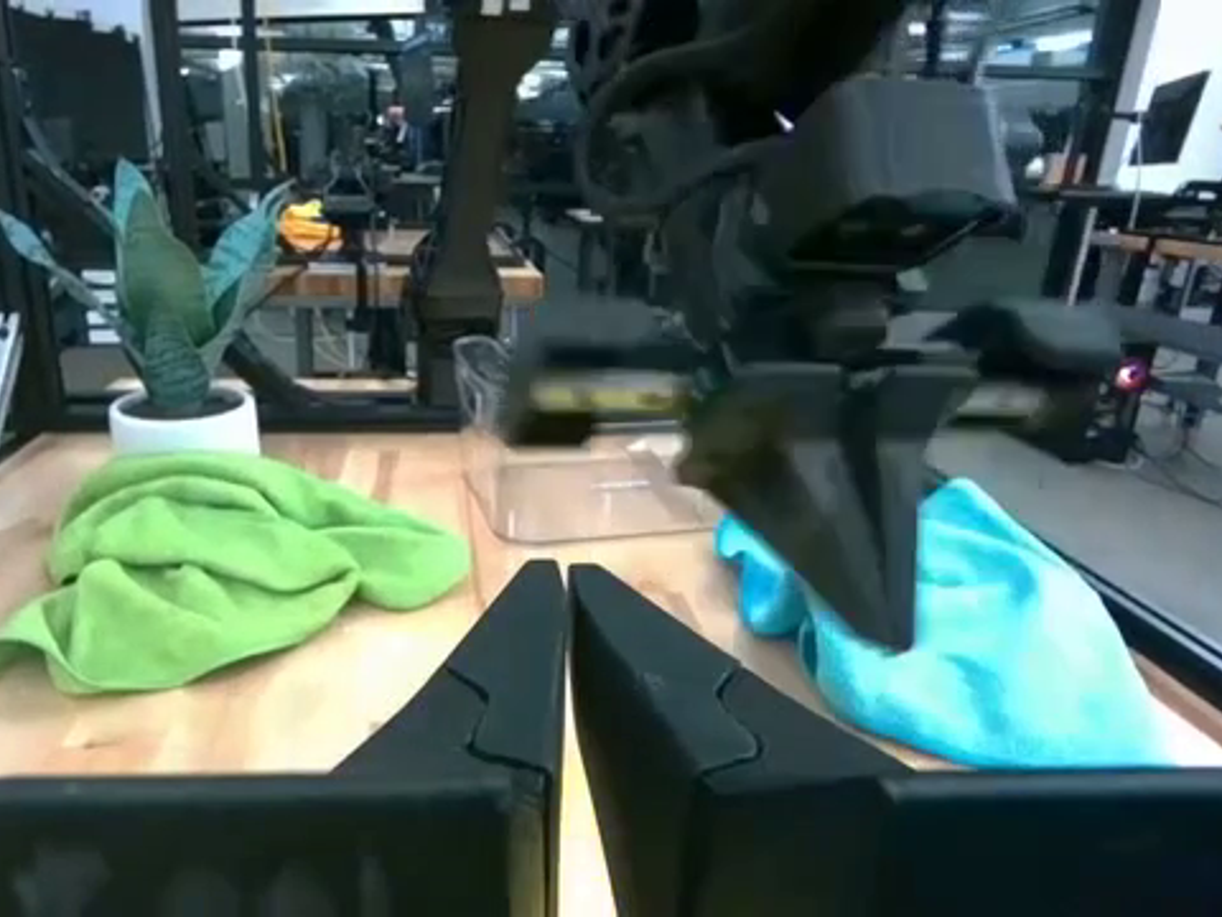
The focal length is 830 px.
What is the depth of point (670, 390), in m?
0.240
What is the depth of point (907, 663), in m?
0.397
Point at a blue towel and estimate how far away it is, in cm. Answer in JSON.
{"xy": [1014, 691], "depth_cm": 37.7}
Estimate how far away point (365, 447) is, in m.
0.727
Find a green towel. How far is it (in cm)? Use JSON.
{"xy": [217, 548], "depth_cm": 43.8}
